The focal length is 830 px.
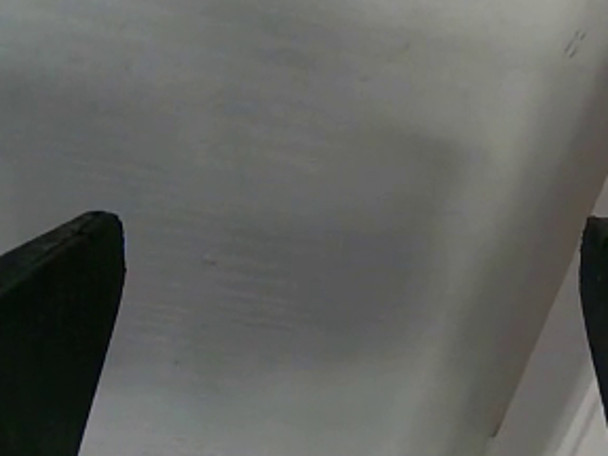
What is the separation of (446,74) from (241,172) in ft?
0.168

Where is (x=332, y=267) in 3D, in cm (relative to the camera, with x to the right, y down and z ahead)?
(0.7, 0.9, 20.6)

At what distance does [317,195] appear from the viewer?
0.195 m

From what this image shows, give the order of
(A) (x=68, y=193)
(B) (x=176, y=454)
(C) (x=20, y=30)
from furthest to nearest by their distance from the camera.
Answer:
(B) (x=176, y=454), (A) (x=68, y=193), (C) (x=20, y=30)

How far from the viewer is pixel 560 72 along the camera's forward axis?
183mm

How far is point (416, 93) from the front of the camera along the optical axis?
183 mm

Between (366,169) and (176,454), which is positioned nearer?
(366,169)

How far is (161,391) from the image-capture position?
0.223m

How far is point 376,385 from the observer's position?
22.8 cm

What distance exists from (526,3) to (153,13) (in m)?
0.079

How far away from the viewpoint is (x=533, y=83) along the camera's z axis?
18.3 cm

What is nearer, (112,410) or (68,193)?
(68,193)

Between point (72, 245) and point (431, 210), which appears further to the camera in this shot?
point (431, 210)

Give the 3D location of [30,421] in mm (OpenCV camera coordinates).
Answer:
(-37, 26, 119)

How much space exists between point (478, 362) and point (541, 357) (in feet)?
0.058

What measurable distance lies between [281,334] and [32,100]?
84 mm

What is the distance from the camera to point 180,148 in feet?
0.612

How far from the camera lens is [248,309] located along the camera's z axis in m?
0.211

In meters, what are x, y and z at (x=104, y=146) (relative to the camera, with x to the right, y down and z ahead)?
(-0.043, -0.018, 0.185)

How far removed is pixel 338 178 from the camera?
193 mm

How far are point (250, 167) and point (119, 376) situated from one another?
6.8 cm

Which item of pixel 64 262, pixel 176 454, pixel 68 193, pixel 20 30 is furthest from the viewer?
pixel 176 454

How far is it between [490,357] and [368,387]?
0.034 meters
